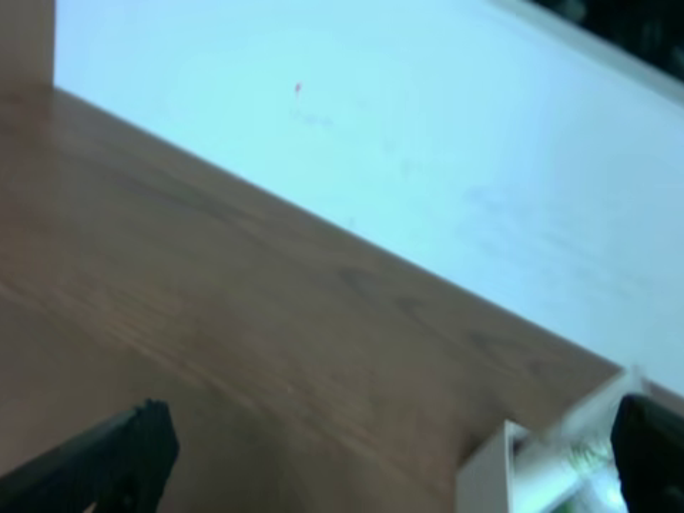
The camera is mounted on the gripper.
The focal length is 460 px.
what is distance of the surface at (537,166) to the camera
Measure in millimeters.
580 mm

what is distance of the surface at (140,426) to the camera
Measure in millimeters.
88 mm

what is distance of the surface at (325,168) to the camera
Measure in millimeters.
672 mm

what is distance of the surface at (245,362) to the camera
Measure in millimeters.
465 mm

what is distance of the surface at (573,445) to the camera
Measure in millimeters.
319 mm

